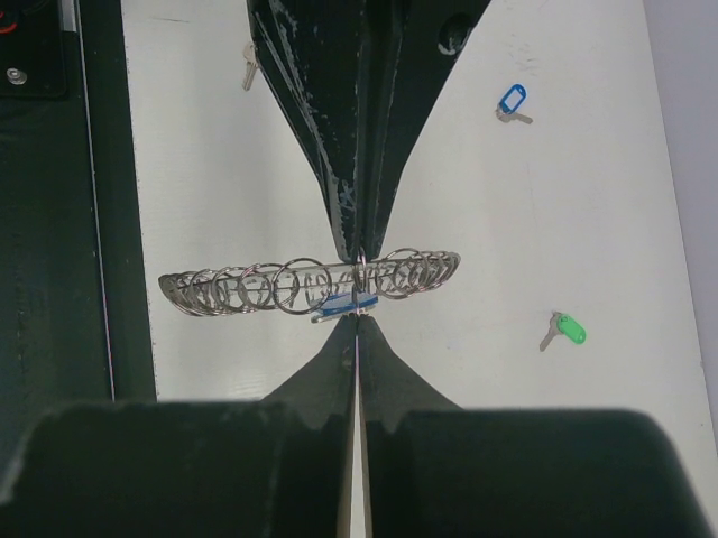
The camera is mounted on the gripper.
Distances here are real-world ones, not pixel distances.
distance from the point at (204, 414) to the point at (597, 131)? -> 67.9 centimeters.
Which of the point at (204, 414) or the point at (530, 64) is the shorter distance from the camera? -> The point at (204, 414).
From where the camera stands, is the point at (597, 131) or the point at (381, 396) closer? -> The point at (381, 396).
